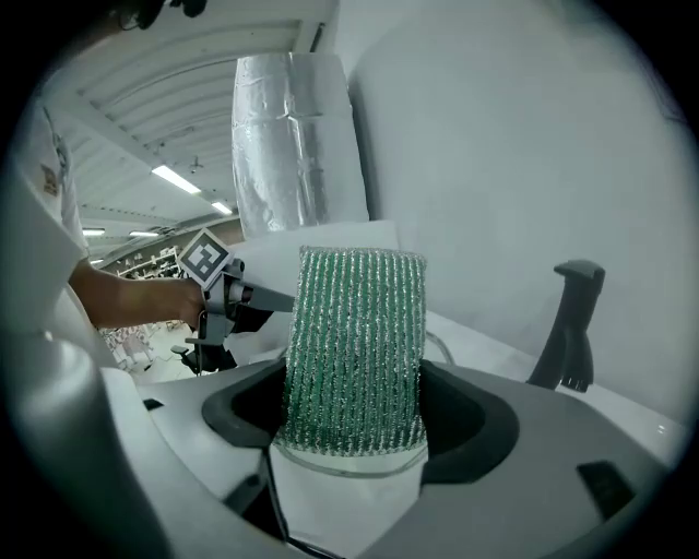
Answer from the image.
Question: What's the camera's distance to point column 243, row 249 in centimeters?
Answer: 31.1 centimetres

Question: Need the farther of the sponge at column 356, row 351 and point column 459, row 232 from the camera.
Answer: point column 459, row 232

Question: Camera distance of point column 232, row 223 in centimeters?
Answer: 457.9 centimetres

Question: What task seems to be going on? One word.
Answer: Grasping

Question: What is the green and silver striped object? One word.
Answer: Sponge

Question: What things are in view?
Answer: A green and silver striped scrubbing pad, gripper jaws, a silver foil-wrapped object, a black-handled brush, a person's arm, a hand-held device with a square marker, and ceiling lights.

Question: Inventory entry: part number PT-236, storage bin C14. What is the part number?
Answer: The part number is PT-236.

